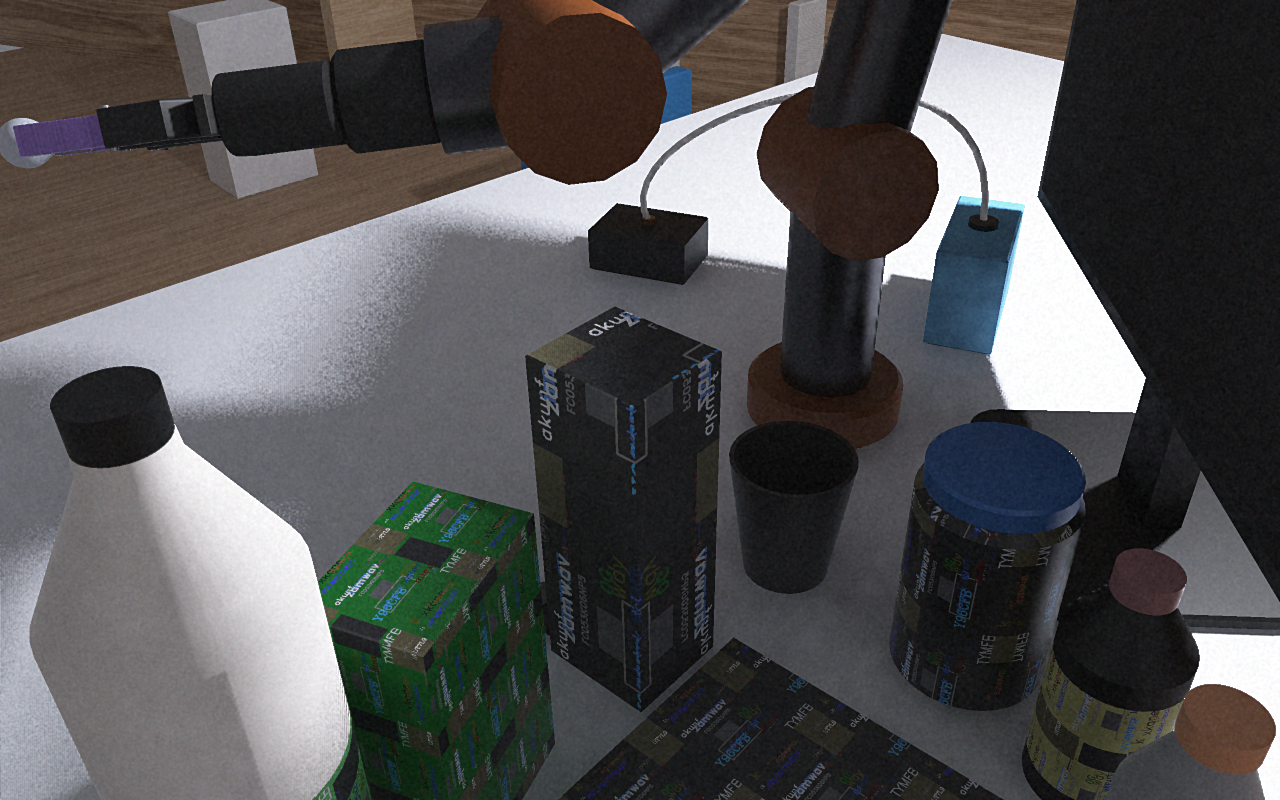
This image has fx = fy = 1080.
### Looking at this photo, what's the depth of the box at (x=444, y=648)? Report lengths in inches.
17.3

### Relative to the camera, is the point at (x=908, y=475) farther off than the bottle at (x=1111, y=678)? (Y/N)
Y

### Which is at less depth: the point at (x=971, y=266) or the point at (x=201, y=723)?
point at (x=201, y=723)

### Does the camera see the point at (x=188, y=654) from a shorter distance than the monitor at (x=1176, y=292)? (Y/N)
Y

